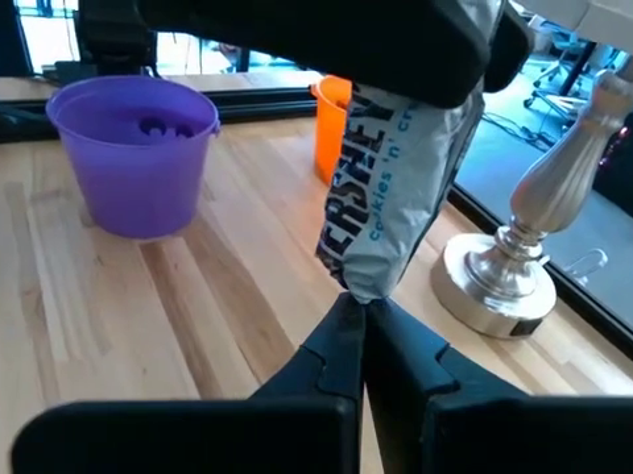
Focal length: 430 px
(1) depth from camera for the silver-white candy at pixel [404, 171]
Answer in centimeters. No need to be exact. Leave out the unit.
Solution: 9
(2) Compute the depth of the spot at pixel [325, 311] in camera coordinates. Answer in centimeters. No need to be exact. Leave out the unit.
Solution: 42
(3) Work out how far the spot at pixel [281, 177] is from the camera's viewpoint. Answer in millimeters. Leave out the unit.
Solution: 578
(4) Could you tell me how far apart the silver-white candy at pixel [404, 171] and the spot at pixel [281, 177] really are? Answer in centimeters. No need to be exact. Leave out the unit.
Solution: 50
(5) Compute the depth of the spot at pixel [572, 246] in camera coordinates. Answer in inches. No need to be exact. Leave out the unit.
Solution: 87
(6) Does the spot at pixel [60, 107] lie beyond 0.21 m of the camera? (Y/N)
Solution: Y
